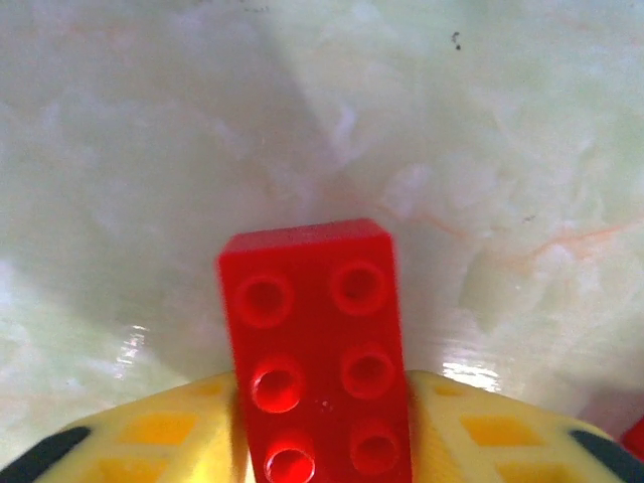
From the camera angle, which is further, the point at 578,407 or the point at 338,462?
the point at 578,407

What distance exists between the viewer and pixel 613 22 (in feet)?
0.274

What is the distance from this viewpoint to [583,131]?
8.8cm

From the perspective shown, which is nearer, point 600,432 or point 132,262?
point 600,432

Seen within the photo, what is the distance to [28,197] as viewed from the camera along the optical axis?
0.082m

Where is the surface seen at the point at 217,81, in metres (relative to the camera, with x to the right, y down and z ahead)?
(-0.021, -0.033, 0.080)

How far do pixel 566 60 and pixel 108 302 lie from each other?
11.3 centimetres

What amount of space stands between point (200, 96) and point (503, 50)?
6.4 centimetres

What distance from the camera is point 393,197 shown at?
3.45 inches

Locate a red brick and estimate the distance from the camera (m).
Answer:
(314,342), 0.073 m

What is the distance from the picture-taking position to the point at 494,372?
9.8 cm

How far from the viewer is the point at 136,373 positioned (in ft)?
0.299

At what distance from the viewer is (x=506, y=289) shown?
3.71 inches

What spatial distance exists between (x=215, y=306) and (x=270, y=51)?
0.183ft

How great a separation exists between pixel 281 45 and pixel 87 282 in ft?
0.214

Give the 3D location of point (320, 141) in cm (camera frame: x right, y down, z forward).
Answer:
(0.0, -2.1, 8.4)

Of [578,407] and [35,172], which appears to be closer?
[35,172]

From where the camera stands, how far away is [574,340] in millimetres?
98
